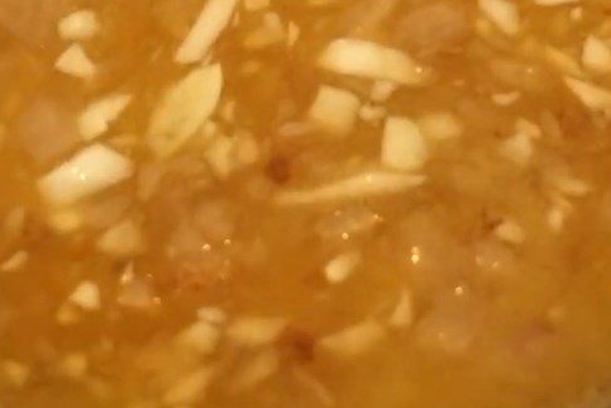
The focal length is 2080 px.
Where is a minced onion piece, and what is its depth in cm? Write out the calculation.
Location: (352, 188)
Edge pixels: (275, 200), (423, 176)
Apparent size = √((423 - 275)² + (200 - 176)²) = 150 px
True size ≈ 1.6 cm
Distance = focal length × true size / apparent size = 2080 × 1.6 / 150 = 22.2 cm
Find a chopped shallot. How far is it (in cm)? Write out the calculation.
Location: (370, 61)
Edge pixels: (321, 52), (424, 72)
Apparent size = √((424 - 321)² + (72 - 52)²) = 105 px
True size ≈ 1.1 cm
Distance = focal length × true size / apparent size = 2080 × 1.1 / 105 = 21.8 cm
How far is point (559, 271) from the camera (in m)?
0.213
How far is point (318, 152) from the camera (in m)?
0.219
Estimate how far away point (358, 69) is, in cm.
22.4
